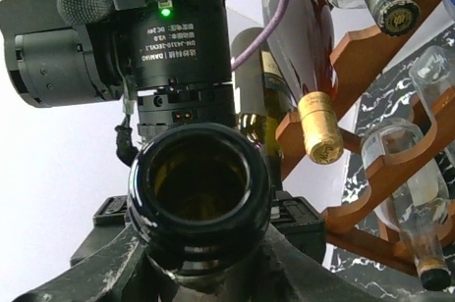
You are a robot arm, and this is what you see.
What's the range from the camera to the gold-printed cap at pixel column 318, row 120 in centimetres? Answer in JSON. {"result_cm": 33.9}
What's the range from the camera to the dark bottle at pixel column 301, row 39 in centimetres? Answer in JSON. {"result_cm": 41.0}
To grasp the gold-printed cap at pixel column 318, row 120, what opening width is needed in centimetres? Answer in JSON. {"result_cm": 2.6}
